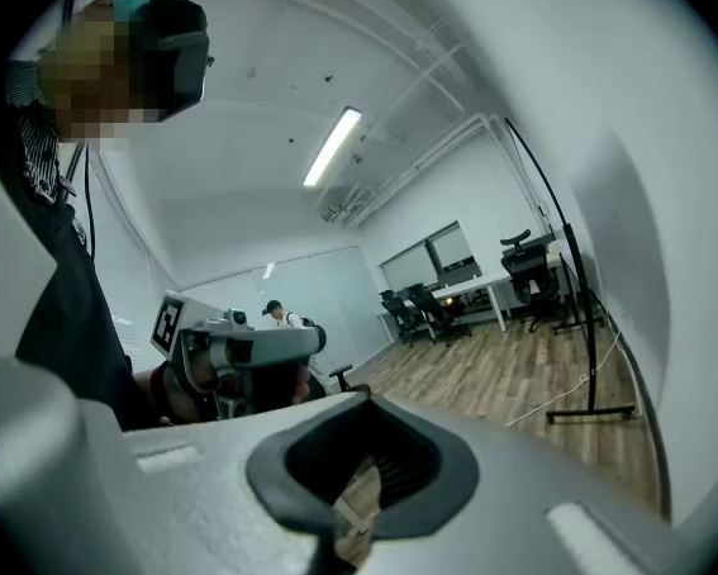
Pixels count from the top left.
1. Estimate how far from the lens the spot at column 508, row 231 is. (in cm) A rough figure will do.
approx. 231 centimeters
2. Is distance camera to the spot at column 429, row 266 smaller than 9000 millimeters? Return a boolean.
true
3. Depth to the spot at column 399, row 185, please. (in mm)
approx. 3225 millimeters
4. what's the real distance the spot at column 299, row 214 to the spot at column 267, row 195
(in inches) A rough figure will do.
approx. 30 inches
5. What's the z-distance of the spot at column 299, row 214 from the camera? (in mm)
approx. 3905 millimeters
